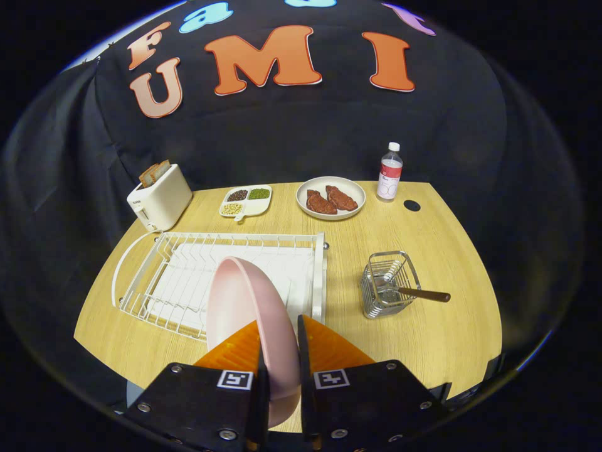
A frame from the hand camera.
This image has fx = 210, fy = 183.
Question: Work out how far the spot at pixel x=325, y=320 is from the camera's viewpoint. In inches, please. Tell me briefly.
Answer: That's 11.8 in.

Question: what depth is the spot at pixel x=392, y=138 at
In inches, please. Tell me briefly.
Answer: About 22.8 in.

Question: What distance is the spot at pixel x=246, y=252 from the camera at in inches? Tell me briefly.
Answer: Close to 17.1 in.

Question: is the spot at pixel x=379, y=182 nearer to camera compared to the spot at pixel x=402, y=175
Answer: Yes

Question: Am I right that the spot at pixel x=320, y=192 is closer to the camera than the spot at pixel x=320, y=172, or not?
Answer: Yes

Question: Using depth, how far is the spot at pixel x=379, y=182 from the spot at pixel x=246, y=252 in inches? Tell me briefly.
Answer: Around 16.2 in, point to point.

